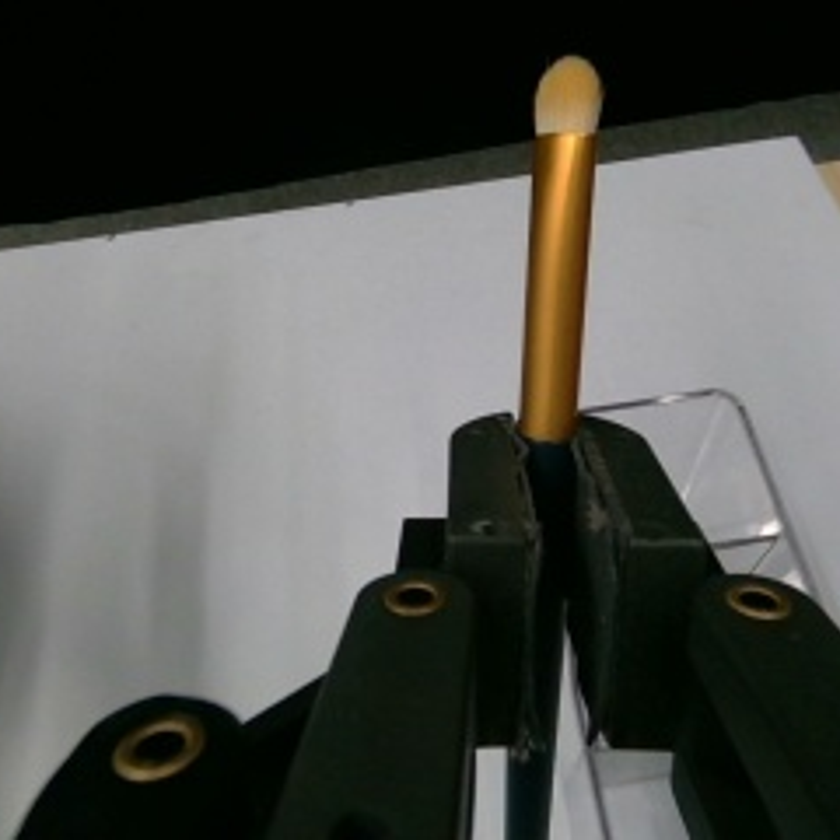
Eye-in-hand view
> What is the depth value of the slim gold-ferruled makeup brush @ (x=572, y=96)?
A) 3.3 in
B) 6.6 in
A) 3.3 in
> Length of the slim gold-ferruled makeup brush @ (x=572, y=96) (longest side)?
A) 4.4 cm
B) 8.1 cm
A) 4.4 cm
